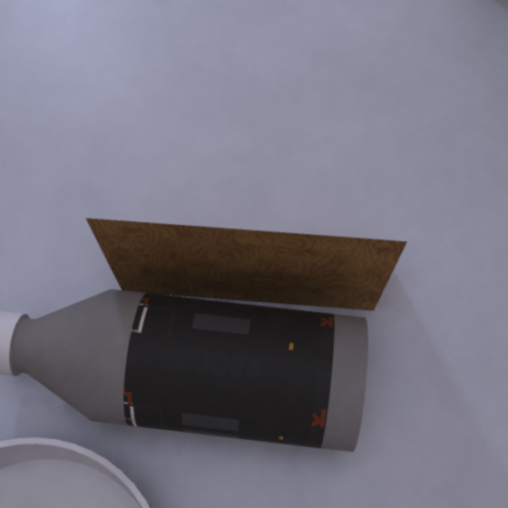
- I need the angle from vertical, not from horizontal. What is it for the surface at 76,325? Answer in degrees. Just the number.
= 59
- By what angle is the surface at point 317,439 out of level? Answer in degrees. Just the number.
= 71
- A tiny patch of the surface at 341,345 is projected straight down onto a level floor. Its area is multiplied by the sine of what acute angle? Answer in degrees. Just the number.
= 72
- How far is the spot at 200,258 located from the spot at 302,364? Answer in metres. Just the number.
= 0.07
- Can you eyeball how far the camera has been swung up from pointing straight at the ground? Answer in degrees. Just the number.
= 22
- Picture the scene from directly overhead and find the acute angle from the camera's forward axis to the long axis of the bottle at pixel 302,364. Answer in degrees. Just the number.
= 83
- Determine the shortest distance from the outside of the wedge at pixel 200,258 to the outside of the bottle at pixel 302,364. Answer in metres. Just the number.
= 0.01
